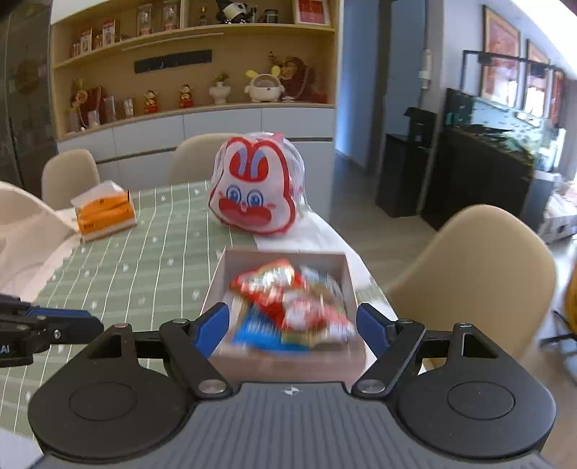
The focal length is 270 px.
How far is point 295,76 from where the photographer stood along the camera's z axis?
4.771 ft

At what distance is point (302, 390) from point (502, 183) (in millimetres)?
2051

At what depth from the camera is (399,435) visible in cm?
3.9

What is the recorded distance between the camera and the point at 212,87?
1364mm

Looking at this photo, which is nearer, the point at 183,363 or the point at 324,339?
the point at 183,363

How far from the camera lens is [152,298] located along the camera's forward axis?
41.0cm

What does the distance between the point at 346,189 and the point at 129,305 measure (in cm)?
267.3

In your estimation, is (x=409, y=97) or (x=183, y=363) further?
(x=409, y=97)

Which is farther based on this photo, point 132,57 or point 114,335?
point 132,57

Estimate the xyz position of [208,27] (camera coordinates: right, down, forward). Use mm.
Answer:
(-441, -1148, 1031)

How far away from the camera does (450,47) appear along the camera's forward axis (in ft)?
4.96

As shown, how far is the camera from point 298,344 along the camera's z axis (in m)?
0.30

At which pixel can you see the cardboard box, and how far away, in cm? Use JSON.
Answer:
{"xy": [285, 364], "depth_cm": 27.4}

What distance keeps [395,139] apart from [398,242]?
0.89 metres

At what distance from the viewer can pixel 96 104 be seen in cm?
117.3

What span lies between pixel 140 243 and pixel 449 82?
8.109ft

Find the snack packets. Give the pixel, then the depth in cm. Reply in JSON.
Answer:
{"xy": [289, 307], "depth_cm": 32.1}

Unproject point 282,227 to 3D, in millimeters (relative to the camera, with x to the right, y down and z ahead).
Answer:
(-18, -34, 549)

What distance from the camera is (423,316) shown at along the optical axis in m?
0.65
